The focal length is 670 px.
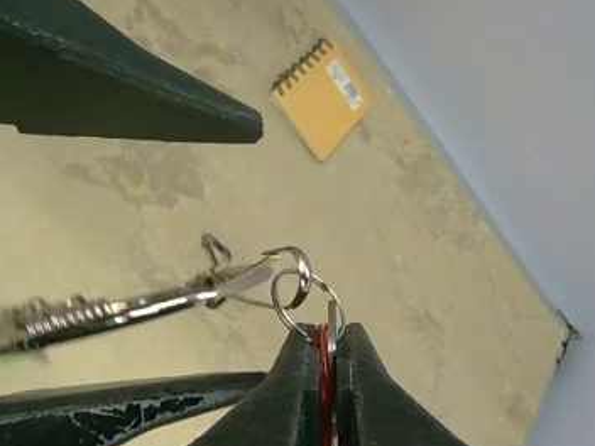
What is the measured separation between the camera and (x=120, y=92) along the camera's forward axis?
0.472 ft

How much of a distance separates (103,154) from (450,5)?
377mm

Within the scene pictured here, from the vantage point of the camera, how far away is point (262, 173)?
0.604 m

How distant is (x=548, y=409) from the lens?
81.7 cm

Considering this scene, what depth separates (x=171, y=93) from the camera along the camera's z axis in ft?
0.488

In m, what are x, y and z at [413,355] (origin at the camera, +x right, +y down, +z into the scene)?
(0.120, 0.138, 0.677)

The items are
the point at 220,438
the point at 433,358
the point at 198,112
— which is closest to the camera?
the point at 220,438

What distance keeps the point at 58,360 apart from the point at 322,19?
1.381 ft

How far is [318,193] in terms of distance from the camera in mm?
641

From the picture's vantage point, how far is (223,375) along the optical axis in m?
0.149

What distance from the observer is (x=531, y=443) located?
31.05 inches

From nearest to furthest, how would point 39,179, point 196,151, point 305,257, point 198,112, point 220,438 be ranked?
point 220,438
point 198,112
point 39,179
point 196,151
point 305,257

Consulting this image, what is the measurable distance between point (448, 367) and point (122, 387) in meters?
0.623

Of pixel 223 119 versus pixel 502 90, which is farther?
pixel 502 90

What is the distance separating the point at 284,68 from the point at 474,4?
0.650 ft

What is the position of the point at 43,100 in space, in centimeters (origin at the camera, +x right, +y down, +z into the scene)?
(-5.4, -2.6, 14.7)

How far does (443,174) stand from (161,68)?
2.118ft

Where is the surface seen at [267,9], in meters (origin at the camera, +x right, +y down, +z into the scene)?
(-0.027, -0.202, 0.645)

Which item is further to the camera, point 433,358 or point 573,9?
point 433,358

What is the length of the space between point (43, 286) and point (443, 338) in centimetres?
42.1

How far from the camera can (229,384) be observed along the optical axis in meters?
0.147

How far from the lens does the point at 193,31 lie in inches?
23.15

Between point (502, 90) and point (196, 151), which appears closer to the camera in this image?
point (196, 151)
